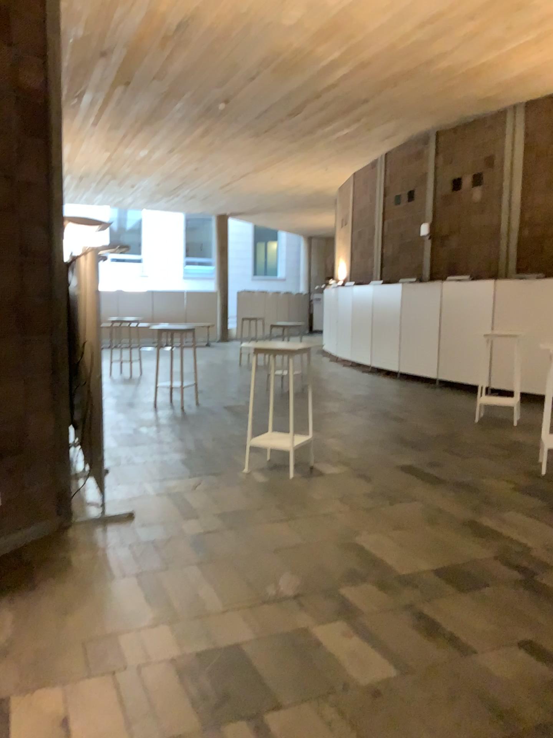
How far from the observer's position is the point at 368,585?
337 cm

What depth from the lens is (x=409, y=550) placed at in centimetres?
385

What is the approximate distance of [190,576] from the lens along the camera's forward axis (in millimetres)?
3453

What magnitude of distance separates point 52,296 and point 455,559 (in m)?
3.08

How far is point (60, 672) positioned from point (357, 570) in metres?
1.69

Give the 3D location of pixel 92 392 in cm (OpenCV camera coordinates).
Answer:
(-135, 23, 452)

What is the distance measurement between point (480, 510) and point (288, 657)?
7.88ft

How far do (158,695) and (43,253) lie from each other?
276cm

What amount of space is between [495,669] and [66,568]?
7.71 feet

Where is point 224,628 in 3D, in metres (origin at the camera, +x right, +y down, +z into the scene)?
(-0.24, 1.28, 2.92)

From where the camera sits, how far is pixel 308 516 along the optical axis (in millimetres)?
4434

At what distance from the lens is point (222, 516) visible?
14.5ft

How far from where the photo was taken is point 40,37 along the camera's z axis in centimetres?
381

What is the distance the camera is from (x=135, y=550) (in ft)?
12.5

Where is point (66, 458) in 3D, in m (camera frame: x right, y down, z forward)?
(-1.48, 0.69, 4.34)

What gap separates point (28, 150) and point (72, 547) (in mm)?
2513

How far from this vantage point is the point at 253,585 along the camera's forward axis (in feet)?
11.0

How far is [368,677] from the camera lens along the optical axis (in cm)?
255
